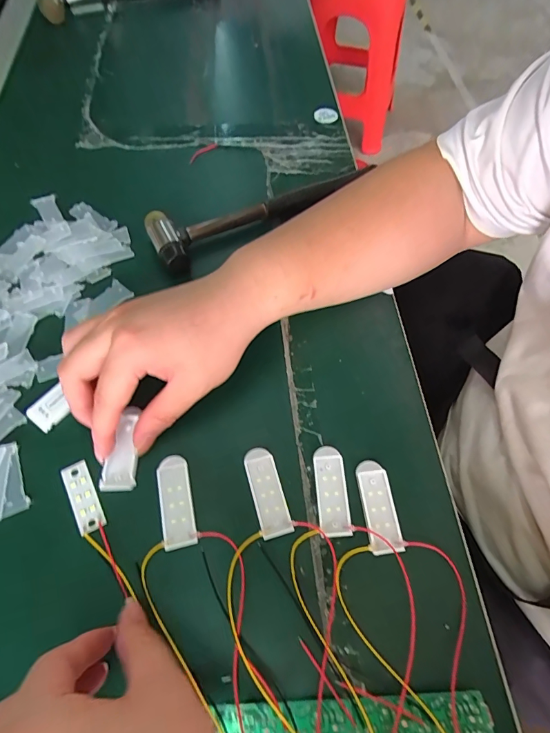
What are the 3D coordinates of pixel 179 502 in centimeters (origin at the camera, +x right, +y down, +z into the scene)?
(-6.2, 8.8, 25.7)

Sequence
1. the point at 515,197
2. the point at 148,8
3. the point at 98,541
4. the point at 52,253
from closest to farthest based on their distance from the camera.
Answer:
the point at 98,541
the point at 515,197
the point at 52,253
the point at 148,8

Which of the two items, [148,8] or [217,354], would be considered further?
[148,8]

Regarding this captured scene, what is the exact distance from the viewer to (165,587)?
0.248 meters

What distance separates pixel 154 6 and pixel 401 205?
575mm

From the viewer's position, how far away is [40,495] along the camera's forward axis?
0.263 m

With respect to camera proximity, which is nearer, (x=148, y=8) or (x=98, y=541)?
(x=98, y=541)

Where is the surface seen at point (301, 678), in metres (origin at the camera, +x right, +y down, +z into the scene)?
(0.015, 0.172, 0.213)

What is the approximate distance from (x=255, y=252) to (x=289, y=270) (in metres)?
0.032

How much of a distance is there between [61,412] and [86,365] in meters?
0.058

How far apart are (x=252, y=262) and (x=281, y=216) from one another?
0.129 metres

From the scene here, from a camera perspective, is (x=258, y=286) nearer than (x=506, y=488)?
Yes

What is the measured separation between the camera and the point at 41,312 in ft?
1.069

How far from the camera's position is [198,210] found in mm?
477

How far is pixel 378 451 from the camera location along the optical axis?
0.278 metres

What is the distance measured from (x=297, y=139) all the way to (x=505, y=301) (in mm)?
285

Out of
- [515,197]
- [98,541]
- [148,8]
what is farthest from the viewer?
[148,8]

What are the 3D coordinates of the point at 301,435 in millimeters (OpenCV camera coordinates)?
(20, 50, 283)

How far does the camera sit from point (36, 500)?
10.30 inches

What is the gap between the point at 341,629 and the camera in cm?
22.5

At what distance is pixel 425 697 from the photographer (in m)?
0.203

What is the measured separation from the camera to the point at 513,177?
0.951ft

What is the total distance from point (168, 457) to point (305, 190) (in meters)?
0.280
